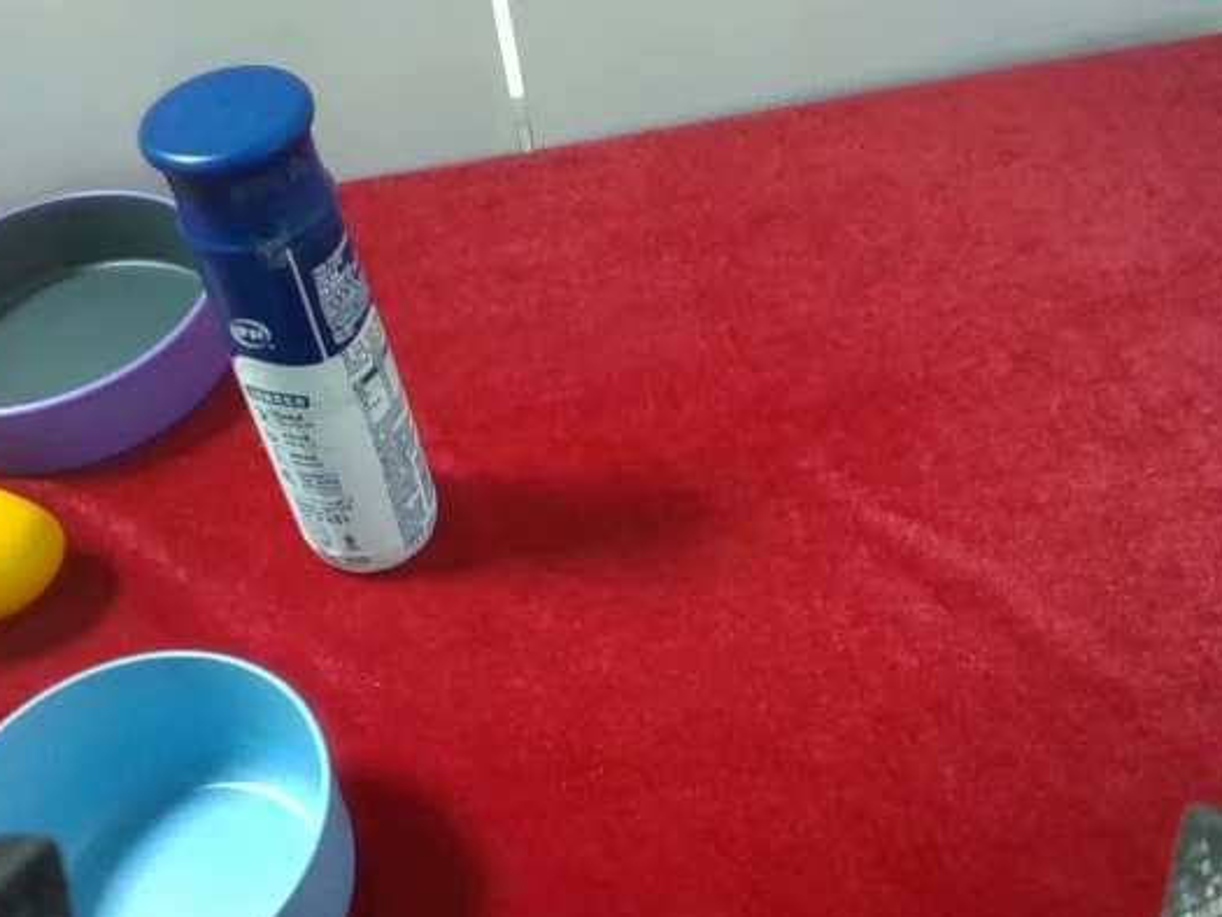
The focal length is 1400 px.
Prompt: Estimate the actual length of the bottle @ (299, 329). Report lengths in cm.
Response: Maybe 18 centimetres.

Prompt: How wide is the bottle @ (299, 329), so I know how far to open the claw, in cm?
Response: Maybe 5 centimetres.

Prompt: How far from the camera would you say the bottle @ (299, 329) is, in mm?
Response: Looks like 421 millimetres.

